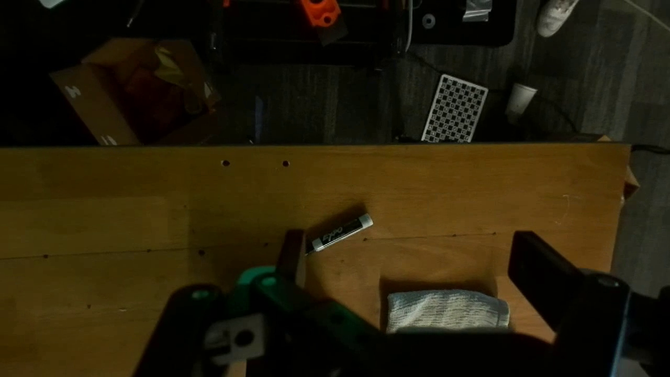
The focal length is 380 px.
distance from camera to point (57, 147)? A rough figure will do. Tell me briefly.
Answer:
Roughly 0.48 metres from the viewpoint.
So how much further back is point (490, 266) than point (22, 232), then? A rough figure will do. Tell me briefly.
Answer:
It's 0.13 metres deeper.
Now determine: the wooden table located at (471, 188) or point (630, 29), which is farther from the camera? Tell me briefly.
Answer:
Point (630, 29) sits farther back.
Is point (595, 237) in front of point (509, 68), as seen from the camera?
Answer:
Yes.
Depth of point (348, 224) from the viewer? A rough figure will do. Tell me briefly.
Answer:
It's about 0.56 metres away.
